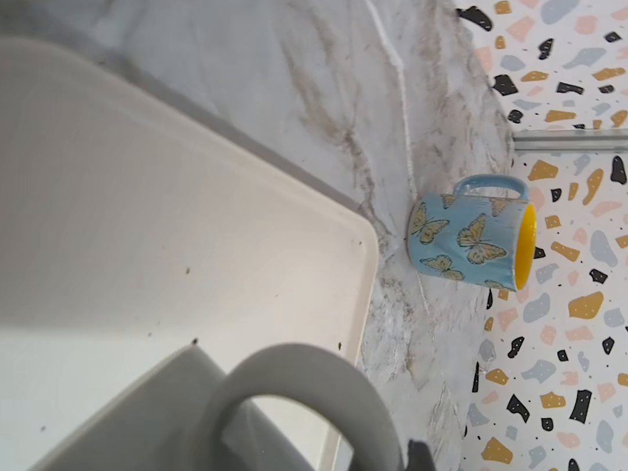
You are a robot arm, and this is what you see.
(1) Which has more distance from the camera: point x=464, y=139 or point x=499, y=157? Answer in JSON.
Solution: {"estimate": "point x=499, y=157"}
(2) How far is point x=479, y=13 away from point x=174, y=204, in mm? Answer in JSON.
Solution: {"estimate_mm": 446}
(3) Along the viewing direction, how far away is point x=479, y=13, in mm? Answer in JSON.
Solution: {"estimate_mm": 464}
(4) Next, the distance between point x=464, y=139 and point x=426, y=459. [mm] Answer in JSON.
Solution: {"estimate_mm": 470}
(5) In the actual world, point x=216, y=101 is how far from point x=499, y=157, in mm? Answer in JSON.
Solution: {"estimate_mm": 524}
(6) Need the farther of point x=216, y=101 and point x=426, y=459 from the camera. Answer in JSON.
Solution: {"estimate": "point x=216, y=101"}
